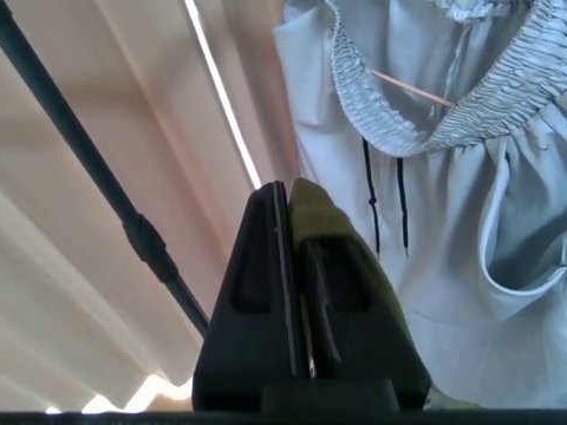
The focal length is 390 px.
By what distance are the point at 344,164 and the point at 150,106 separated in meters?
0.317

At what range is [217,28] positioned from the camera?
482 mm

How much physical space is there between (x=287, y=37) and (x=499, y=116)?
25.3cm

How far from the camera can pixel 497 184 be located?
0.249 meters

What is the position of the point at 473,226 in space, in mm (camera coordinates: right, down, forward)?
(142, 10, 300)

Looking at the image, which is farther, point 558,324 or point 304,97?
point 304,97

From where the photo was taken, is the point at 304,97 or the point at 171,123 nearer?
the point at 304,97

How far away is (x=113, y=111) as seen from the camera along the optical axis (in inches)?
22.07

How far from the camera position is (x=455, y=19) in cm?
25.3

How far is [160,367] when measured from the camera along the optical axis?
1.076 meters

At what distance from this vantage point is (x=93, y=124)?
1.823 feet

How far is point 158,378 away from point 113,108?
2.872ft

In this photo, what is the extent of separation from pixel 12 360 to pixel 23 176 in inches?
23.13

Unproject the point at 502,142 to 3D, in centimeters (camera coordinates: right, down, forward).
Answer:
(13.1, -4.2, 23.9)

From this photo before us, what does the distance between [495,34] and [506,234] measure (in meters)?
0.131

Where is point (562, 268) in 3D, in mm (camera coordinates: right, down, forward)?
(179, 36, 258)

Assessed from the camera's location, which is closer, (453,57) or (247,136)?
(453,57)

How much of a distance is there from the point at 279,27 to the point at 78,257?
22.78 inches

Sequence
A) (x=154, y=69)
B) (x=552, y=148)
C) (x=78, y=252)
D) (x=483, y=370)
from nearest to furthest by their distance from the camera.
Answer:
(x=552, y=148), (x=483, y=370), (x=154, y=69), (x=78, y=252)

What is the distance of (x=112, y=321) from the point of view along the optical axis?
886 mm

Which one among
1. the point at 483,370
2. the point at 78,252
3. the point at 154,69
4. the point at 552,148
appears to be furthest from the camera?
the point at 78,252

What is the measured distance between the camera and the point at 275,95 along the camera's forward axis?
0.543 m

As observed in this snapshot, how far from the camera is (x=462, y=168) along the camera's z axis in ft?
0.873
